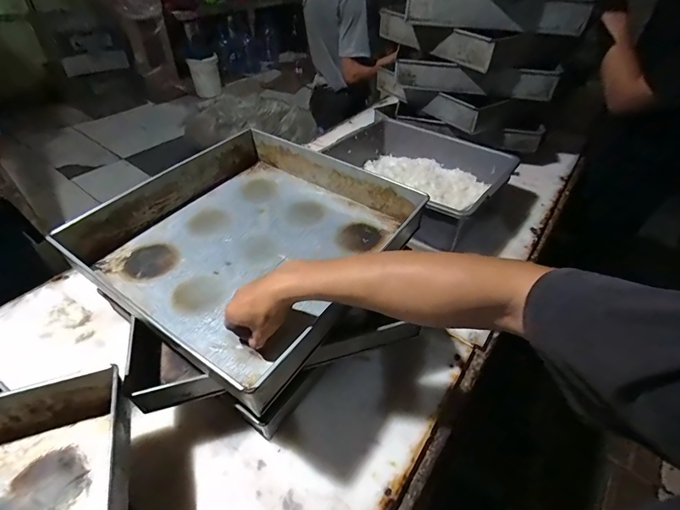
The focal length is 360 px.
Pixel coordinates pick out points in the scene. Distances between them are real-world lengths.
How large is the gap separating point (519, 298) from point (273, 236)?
0.427 m

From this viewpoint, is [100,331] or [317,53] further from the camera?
[317,53]

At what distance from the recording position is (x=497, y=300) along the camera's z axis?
0.297 meters

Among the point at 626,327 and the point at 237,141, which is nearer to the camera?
the point at 626,327

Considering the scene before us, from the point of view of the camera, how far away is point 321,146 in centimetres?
112.0

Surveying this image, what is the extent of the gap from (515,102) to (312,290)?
0.839 meters

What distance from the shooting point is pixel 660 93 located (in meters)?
0.804

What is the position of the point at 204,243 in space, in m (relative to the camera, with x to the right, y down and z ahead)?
(-0.226, -0.018, 0.600)

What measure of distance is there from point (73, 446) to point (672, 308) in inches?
22.97

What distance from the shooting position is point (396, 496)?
44.8cm

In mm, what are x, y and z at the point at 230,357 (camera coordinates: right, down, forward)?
(-137, 128, 450)

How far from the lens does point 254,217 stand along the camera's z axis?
2.141 ft

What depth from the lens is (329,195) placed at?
0.696 m

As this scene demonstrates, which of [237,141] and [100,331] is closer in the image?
[100,331]

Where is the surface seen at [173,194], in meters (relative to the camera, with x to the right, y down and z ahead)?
(-0.301, -0.109, 0.650)

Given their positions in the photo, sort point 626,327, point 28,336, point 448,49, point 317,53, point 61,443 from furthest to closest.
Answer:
point 317,53
point 448,49
point 28,336
point 61,443
point 626,327

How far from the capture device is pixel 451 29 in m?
0.865

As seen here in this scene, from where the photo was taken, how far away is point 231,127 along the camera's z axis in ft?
8.394

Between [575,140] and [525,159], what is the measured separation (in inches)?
5.09

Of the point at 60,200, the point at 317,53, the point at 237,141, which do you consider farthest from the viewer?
the point at 60,200

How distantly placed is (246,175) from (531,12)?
0.761m

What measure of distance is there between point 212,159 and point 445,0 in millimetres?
629

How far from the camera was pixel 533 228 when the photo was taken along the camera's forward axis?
842 mm
